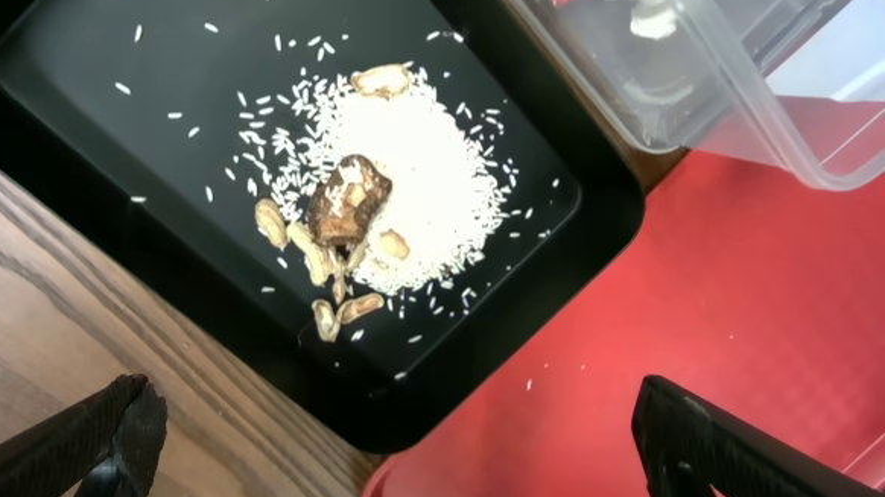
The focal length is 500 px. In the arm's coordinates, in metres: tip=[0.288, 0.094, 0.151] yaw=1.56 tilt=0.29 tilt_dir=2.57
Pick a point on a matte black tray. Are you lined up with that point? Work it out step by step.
Matte black tray: at (85, 143)
Spot straight below the gripper: (351, 240)
Gap right in the image ≈ -0.118 m
Gap up in the image ≈ 0.042 m
Image right, in the arm's axes = (cos(yaw), sin(yaw)) = (cos(1.56), sin(1.56)) = (0.011, 1.000)
Image up, in the arm's axes = (-sin(yaw), cos(yaw)) = (-1.000, 0.011)
Move = gap right · image right + gap up · image up = -0.118 · (0.011, 1.000) + 0.042 · (-1.000, 0.011) = (-0.043, -0.118) m
Goal = tip + move = (0.288, 0.094) + (-0.043, -0.118) = (0.245, -0.024) m
Distance to move = √((-0.043)² + (-0.118)²) = 0.126 m
Lined up (within 0.02 m)? 0.126 ≥ 0.02, so no
